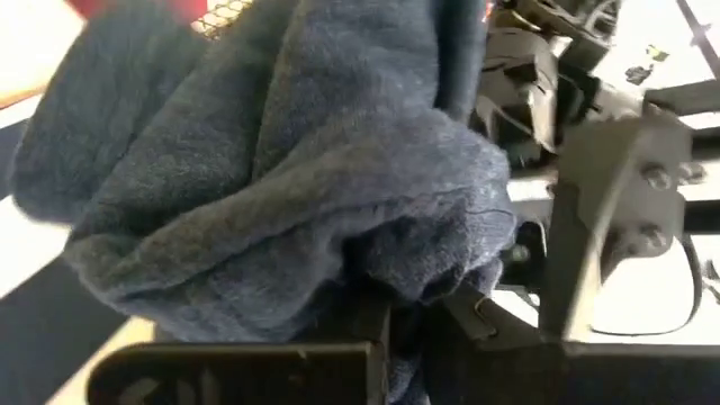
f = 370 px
What distance is the spot at pixel <358, 359> from the camera at?
(a) 58 millimetres
(b) 177 millimetres
(c) 34 millimetres
(d) 102 millimetres
(c)
How far back from the lens is the spot at pixel <660, 226>?
(a) 117 millimetres
(b) 65 millimetres
(a)
Estimate depth: the spot at pixel <350, 251>.
(a) 123 millimetres
(b) 52 millimetres
(c) 80 millimetres
(c)
